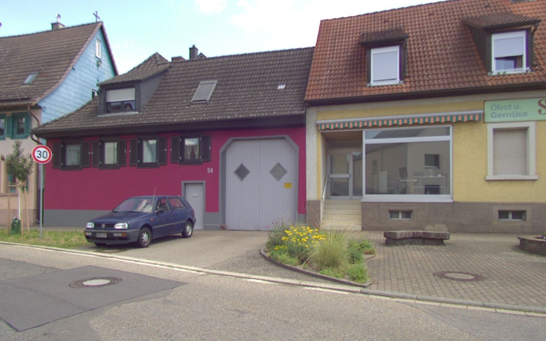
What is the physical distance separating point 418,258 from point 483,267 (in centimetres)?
131

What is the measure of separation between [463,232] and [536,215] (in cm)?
212

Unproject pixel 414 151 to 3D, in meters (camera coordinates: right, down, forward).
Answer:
(6.30, -0.79, 17.94)

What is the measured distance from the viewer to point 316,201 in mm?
14664

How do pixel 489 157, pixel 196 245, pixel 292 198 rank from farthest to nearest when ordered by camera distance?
pixel 292 198 > pixel 489 157 > pixel 196 245

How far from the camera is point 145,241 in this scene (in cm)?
1030

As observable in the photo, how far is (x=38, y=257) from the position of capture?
8.81 meters

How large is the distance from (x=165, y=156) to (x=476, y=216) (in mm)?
11962

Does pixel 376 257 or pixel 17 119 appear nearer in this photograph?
pixel 376 257

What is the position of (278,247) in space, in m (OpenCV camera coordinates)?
(0.12, 1.90, 9.73)

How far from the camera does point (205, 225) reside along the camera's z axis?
51.6 ft

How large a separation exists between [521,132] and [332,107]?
242 inches

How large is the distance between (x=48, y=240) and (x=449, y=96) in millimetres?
14100

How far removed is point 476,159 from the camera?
44.2ft

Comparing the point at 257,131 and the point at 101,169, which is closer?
the point at 257,131

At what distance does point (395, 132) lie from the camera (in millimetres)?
16136

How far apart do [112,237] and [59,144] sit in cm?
1053

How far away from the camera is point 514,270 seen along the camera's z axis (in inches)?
279

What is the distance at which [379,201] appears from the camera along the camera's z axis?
1404cm

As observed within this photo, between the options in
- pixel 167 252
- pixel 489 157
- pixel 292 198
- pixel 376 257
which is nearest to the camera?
pixel 376 257

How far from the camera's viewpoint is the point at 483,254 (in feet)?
29.2

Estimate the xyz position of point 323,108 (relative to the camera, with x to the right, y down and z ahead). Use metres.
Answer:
(1.86, -2.26, 14.90)
